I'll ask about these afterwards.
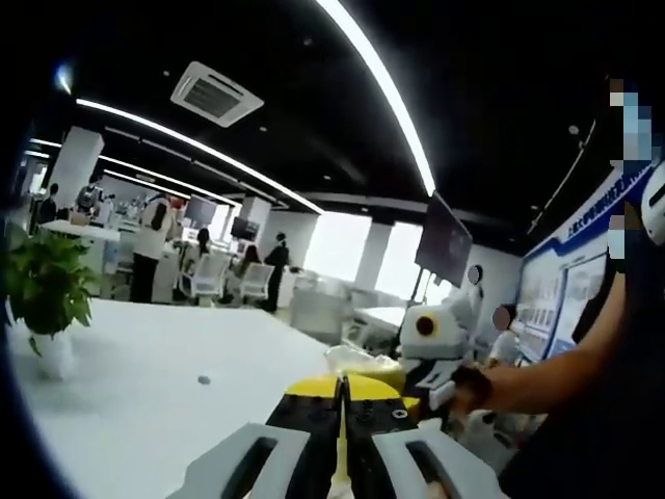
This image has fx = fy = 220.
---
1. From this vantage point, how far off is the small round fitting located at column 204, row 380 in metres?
About 0.5m.
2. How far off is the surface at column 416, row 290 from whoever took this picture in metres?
About 1.1m.
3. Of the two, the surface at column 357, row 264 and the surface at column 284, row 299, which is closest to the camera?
The surface at column 284, row 299.
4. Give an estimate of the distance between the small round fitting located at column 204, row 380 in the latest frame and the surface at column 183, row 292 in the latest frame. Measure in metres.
About 2.3m.
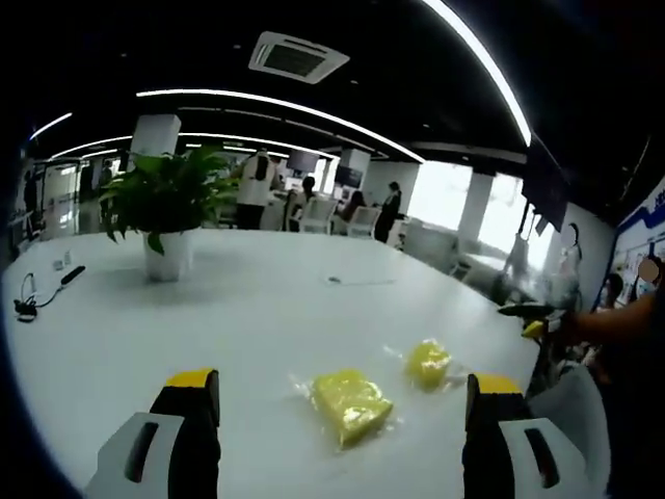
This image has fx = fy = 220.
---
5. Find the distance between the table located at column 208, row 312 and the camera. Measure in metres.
About 0.4m.
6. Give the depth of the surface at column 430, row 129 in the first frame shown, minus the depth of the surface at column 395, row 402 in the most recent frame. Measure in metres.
1.5m.
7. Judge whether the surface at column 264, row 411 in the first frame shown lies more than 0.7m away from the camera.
No.
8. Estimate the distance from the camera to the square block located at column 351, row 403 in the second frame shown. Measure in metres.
About 0.2m.
